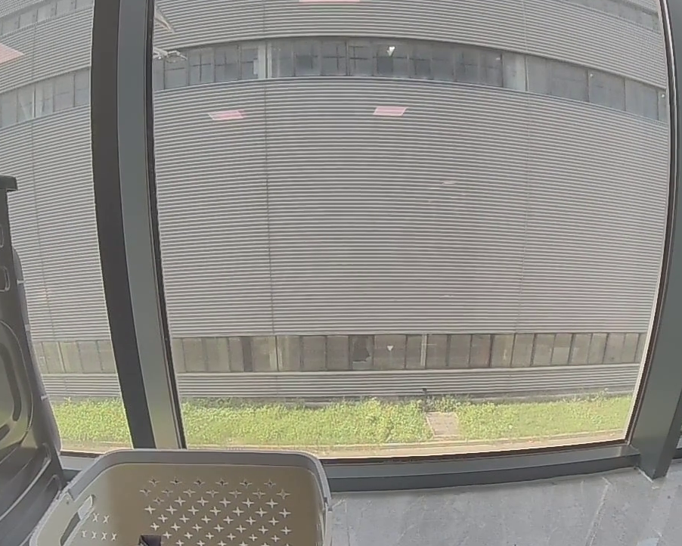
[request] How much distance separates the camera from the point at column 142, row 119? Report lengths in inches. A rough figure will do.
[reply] It's roughly 34 inches from the lens.
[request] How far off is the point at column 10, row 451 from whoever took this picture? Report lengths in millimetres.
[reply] Around 546 millimetres.
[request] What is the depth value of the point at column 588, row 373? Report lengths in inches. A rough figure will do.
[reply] The depth is 42 inches.
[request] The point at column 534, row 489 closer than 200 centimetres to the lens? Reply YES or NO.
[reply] YES
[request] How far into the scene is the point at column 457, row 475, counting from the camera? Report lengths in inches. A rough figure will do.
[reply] Roughly 39 inches.
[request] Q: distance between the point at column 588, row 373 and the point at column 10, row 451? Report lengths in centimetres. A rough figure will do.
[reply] Estimated: 148 centimetres.
